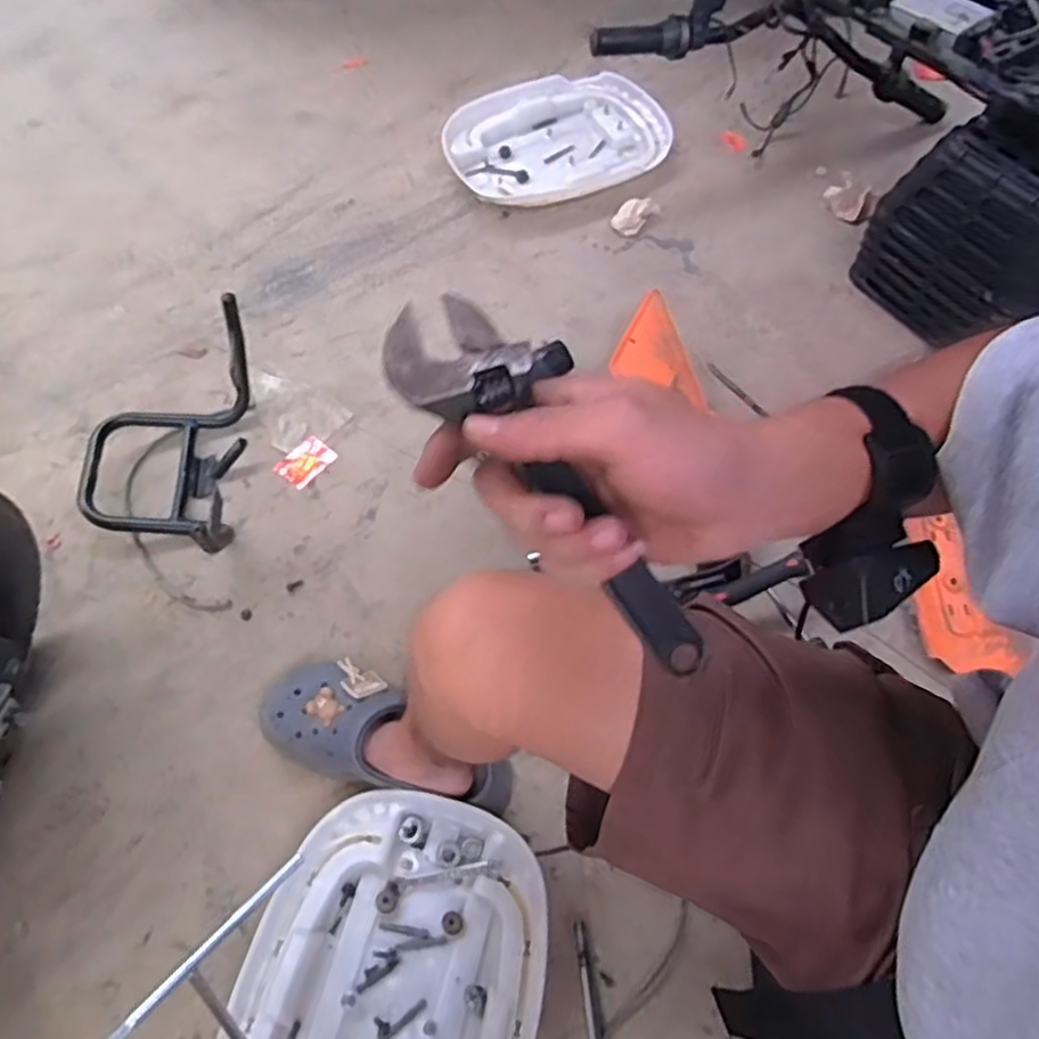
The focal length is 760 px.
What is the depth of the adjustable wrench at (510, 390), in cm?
31.2
